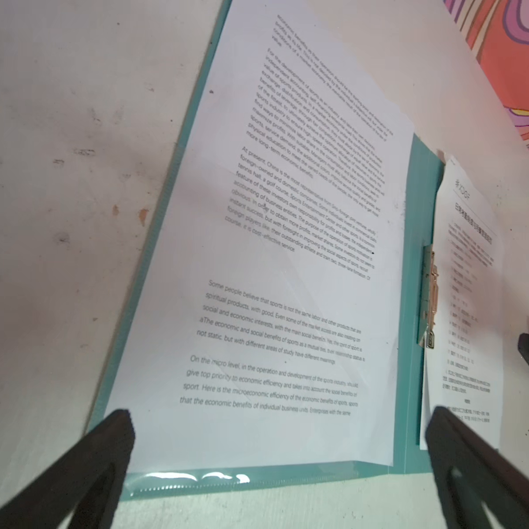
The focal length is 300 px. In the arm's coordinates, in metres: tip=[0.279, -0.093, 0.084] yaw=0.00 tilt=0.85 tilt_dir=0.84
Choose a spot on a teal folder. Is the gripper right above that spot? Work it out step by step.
Teal folder: pixel (194, 480)
Spot straight below the gripper: (184, 382)
Gap right in the image ≈ 0.007 m
Gap up in the image ≈ -0.046 m
Image right, in the arm's axes = (cos(yaw), sin(yaw)) = (cos(0.00), sin(0.00)) = (1.000, 0.000)
Image up, in the arm's axes = (-sin(yaw), cos(yaw)) = (0.000, 1.000)
Move = gap right * image right + gap up * image up = 0.007 * (1.000, 0.000) + (-0.046) * (0.000, 1.000) = (0.007, -0.046) m
New position = tip + move = (0.279, -0.093) + (0.007, -0.046) = (0.286, -0.139) m
Distance to move = sqrt(0.007^2 + (-0.046)^2) = 0.047 m
Lined up (within 0.02 m)? 0.047 >= 0.02, so no
